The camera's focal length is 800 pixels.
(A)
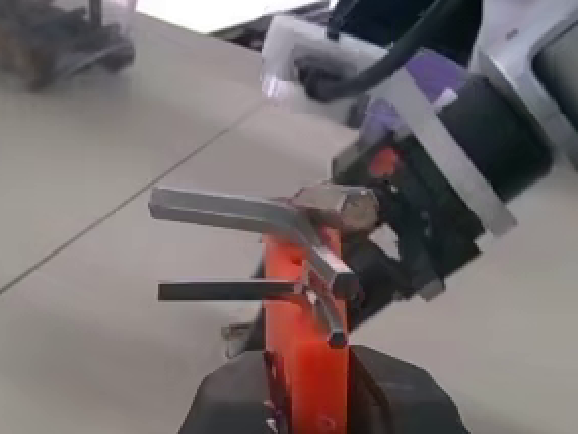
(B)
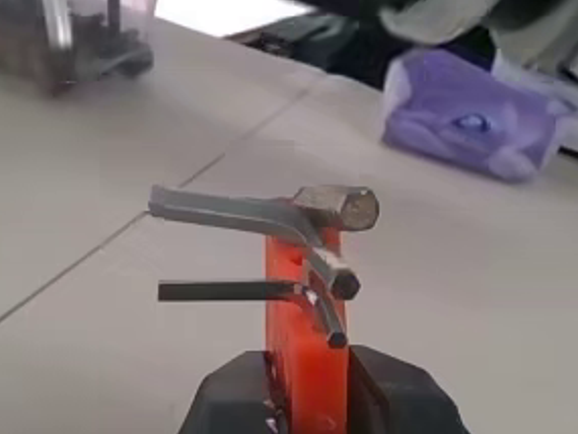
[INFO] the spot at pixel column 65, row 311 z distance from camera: 35.6 centimetres
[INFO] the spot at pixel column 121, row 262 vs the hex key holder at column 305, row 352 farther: the spot at pixel column 121, row 262
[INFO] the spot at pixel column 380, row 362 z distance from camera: 8.8 centimetres
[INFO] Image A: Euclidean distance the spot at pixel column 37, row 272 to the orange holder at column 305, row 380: 32.1 centimetres
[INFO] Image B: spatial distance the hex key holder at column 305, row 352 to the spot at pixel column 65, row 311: 29.3 centimetres
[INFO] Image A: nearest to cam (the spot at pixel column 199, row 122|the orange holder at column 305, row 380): the orange holder at column 305, row 380
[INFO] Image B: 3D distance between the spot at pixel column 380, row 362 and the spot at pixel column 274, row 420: 1.6 centimetres
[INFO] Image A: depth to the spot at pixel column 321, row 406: 8.3 centimetres
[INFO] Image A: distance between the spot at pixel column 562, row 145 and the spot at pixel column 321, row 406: 22.4 centimetres
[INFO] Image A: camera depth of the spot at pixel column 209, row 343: 36.3 centimetres
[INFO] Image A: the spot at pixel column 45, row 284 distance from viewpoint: 37.3 centimetres
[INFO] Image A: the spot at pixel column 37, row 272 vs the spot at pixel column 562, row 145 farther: the spot at pixel column 37, row 272
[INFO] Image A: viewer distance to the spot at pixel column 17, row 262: 38.5 centimetres
